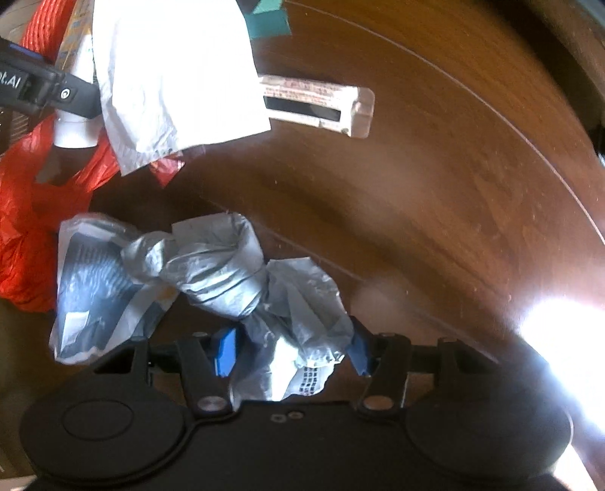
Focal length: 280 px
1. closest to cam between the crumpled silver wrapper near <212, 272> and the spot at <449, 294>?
crumpled silver wrapper near <212, 272>
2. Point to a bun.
can't see any bun
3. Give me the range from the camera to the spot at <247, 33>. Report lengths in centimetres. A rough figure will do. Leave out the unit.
12
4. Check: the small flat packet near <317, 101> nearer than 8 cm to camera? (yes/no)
no
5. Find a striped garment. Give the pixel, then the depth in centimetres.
no striped garment in this image
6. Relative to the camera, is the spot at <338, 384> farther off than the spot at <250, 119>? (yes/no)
yes
